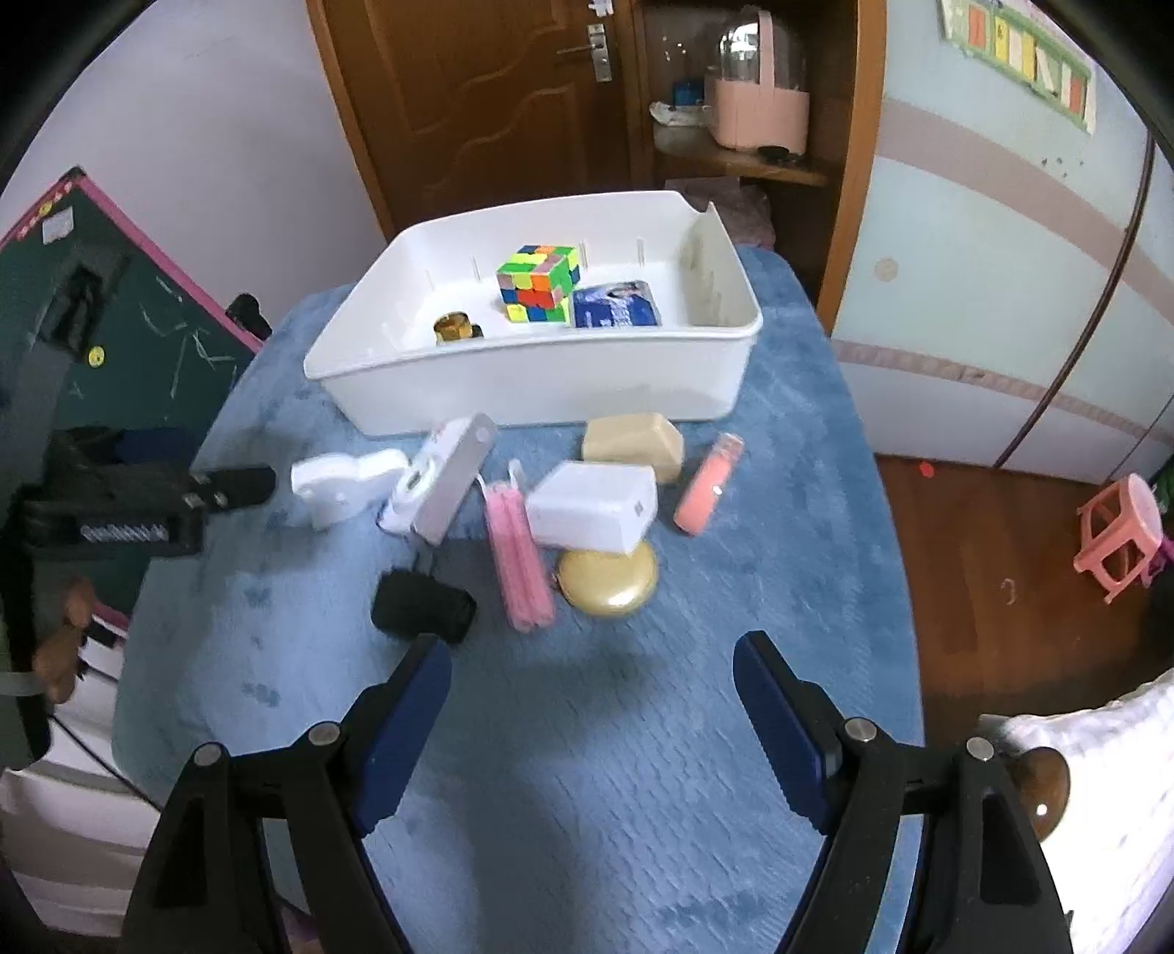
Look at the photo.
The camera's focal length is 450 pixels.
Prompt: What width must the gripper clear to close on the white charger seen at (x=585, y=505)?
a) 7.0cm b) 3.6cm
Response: a

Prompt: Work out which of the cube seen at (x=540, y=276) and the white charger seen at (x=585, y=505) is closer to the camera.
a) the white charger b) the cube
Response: a

